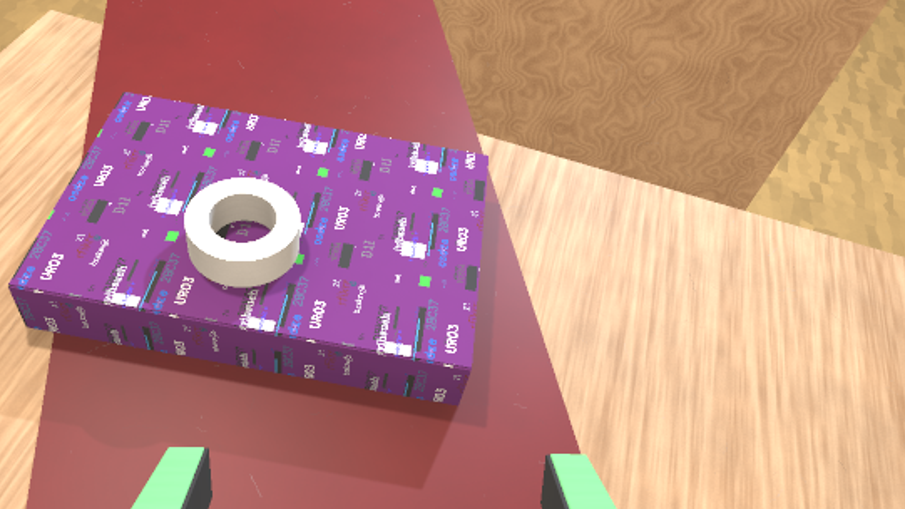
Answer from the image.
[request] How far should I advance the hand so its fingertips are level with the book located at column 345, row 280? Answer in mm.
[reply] About 201 mm along the axis.
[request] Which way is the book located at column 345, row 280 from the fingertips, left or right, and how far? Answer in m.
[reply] Looks like 0.017 m left.
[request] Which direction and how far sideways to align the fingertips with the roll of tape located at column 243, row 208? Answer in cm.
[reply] 6.9 cm left, approximately.
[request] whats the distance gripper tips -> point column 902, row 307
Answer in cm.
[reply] Looks like 40.7 cm.
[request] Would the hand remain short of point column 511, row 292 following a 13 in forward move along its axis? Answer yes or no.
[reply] no
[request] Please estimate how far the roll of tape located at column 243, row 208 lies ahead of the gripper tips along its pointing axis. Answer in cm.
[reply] 22.4 cm from the fingertips.
